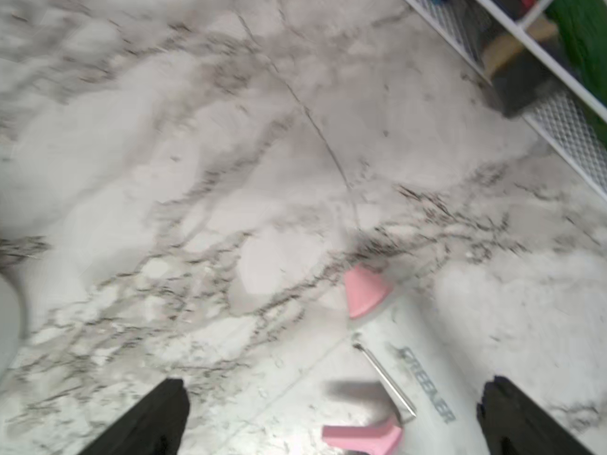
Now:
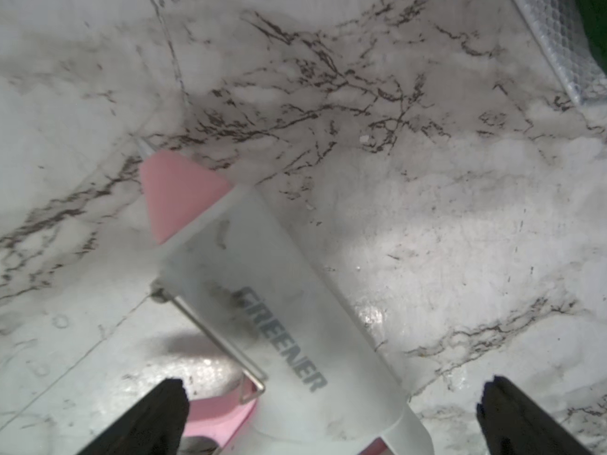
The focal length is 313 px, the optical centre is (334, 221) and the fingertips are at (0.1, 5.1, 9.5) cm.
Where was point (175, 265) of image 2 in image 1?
[367, 330]
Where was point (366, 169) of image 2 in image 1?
[471, 274]
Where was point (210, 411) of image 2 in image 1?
[370, 433]
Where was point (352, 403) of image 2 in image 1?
[473, 439]
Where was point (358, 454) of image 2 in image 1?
out of view
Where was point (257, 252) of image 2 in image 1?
[411, 326]
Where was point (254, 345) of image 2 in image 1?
[409, 384]
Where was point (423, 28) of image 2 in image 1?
[506, 186]
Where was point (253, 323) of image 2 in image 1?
[409, 370]
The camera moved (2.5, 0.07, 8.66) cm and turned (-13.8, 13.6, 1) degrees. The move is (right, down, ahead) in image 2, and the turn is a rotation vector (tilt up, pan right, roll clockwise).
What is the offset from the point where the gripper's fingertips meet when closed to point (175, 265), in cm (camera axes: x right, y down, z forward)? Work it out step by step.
In image 1: (367, 330)
Lens distortion: small
Without the rotation = (367, 330) rotated by (13.8, -13.6, -1) degrees = (293, 251)
Disparity in x = 293 − 175 = 118 px
Pixels from centre = 293 − 334 = -41 px
Depth = (focal length × move right − pixels from centre × move ahead) / disparity = (313 × 2.5 − (-41) × 8.66) / 118 = (782.5 − (-355.06)) / 118 = 1137.56 / 118 = 9.6 cm
Right of the camera = (x − centre x) × depth / focal length = (175 − 334) × 9.6 / 313 = -4.9 cm
Down from the camera = (y − centre y) × depth / focal length = (265 − 221) × 9.6 / 313 = 1.3 cm
Offset = (right, down, depth) − fingertips = (-4.9, 1.3, 9.6) − (0.1, 5.1, 9.5) = (-5.0, -3.8, 0.1) cm
Between the fingers? no
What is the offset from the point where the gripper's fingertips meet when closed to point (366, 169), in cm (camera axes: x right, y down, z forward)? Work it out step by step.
In image 1: (471, 274)
Lens distortion: small, but non-square pixels can throw off triangulation
Estimated depth ≈ 14.1 cm
Right of the camera = (x − centre x) × depth / focal length = (366 − 334) × 14.1 / 313 = 1.4 cm
Down from the camera = (y − centre y) × depth / focal length = (169 − 221) × 14.1 / 313 = -2.3 cm
Offset = (right, down, depth) − fingertips = (1.4, -2.3, 14.1) − (0.1, 5.1, 9.5) = (1.3, -7.4, 4.6) cm
Between the fingers? no
